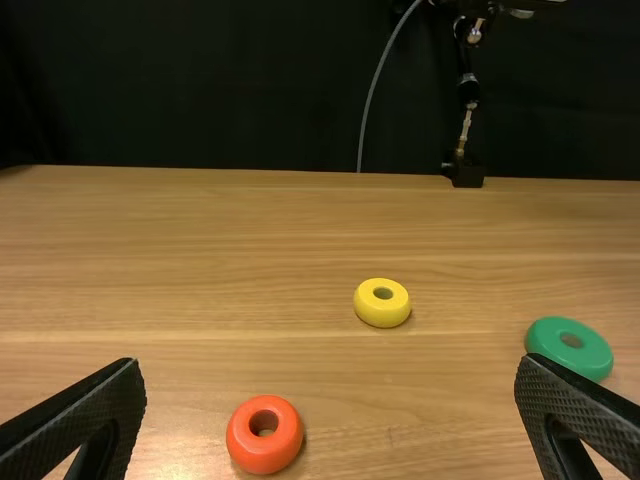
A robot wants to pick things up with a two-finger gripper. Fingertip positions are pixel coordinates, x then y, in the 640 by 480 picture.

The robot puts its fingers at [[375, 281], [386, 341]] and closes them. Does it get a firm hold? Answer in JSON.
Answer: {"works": true}

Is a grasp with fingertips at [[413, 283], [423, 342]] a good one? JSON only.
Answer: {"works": false, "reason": "slips"}

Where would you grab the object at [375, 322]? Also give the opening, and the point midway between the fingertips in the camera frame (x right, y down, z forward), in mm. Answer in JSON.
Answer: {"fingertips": [[340, 301], [421, 317]], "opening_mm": 69, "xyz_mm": [48, 60, 332]}

